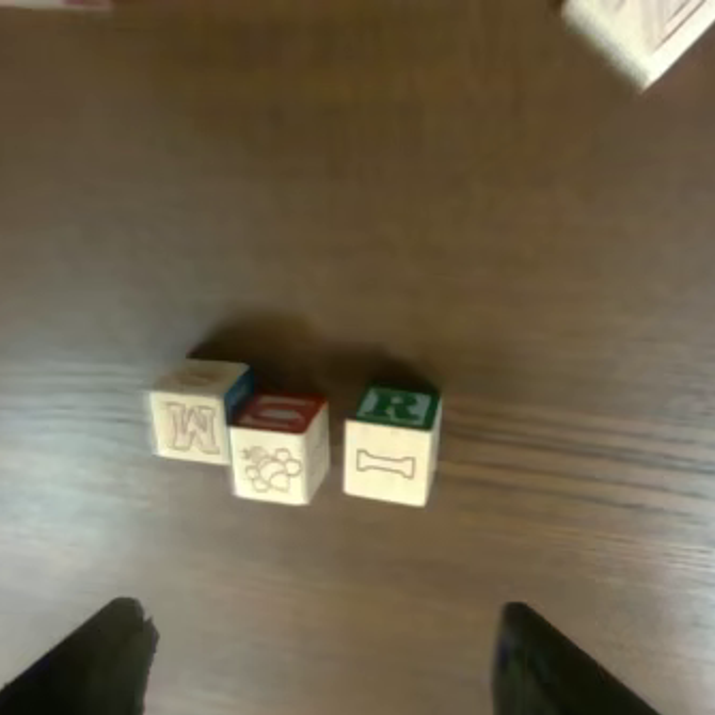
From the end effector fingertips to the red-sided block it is 166 mm.
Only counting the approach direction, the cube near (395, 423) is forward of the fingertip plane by 135 mm.
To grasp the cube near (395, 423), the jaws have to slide right.
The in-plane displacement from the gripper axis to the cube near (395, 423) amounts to 26 mm to the right and 39 mm down.
